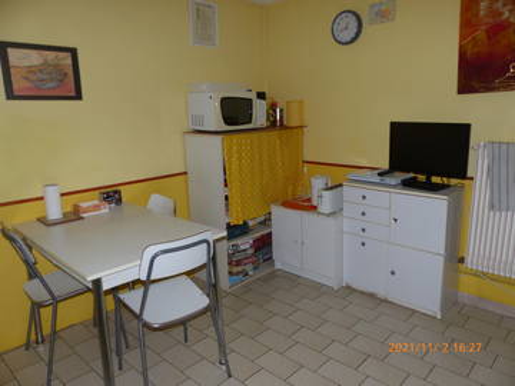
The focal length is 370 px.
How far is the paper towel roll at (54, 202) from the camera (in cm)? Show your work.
Endpoints: (51, 184), (55, 220)
Real span ~ 22.8 cm
Span in the image = sqrt((55 - 51)**2 + (220 - 184)**2) = 36 px
Distance from the camera = focal length * real span / span in the image = 370 * 22.8 / 36 = 234.3 cm
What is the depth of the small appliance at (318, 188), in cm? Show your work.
Endpoints: (315, 175), (316, 205)
Real span ~ 24.6 cm
Span in the image = sqrt((316 - 315)**2 + (205 - 175)**2) = 30 px
Distance from the camera = focal length * real span / span in the image = 370 * 24.6 / 30 = 303.4 cm
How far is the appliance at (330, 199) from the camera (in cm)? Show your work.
Endpoints: (331, 186), (331, 214)
Real span ~ 22.1 cm
Span in the image = 214 - 186 = 28 px
Distance from the camera = focal length * real span / span in the image = 370 * 22.1 / 28 = 292.0 cm
